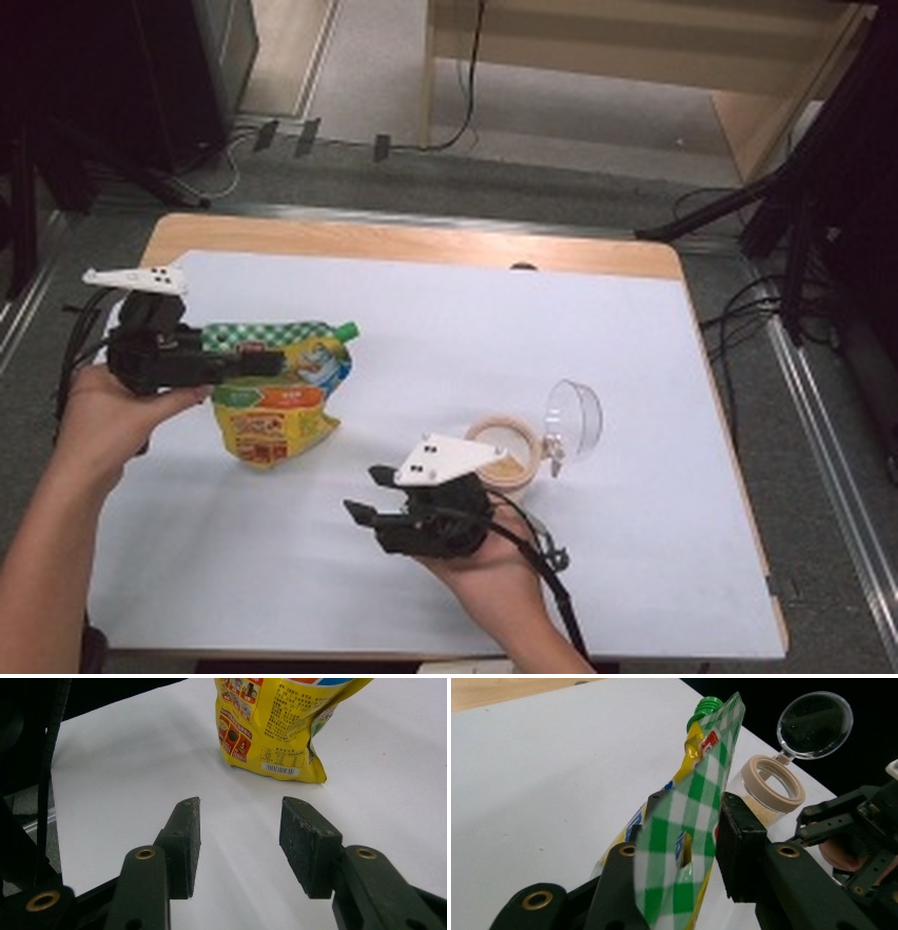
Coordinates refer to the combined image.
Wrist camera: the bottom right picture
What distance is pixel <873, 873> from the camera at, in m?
Close to 0.198m.

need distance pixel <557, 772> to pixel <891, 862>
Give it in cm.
They're about 32.6cm apart.

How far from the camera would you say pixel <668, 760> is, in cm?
39.2cm from the camera.

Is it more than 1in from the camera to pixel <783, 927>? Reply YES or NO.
YES

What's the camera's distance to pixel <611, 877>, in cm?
Roughly 6.5cm from the viewpoint.

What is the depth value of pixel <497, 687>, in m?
It's 0.360m away.

